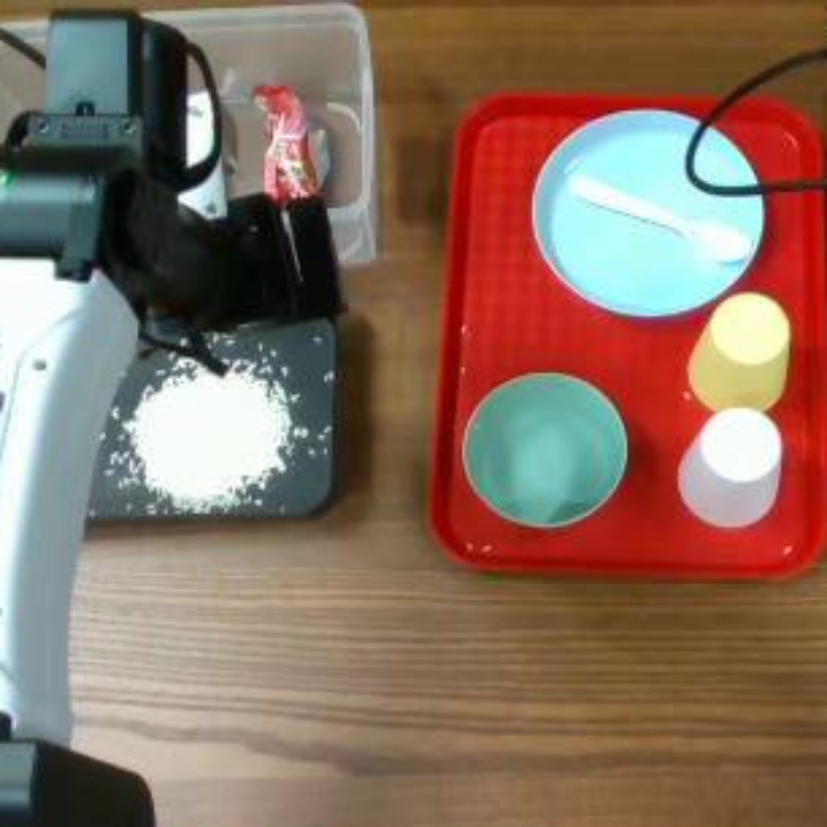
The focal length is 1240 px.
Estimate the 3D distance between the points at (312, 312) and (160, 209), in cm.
16.5
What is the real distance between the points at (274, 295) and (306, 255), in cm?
3.4
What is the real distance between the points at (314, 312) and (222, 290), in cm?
5.7
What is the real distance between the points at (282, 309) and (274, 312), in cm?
0.5
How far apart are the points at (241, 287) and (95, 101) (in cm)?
13.9
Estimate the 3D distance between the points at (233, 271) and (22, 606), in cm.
26.2
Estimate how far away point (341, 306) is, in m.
0.673
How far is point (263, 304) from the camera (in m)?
0.656
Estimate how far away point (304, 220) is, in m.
0.680
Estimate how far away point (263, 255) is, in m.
0.655
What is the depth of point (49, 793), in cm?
40.5
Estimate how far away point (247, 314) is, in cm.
65.6
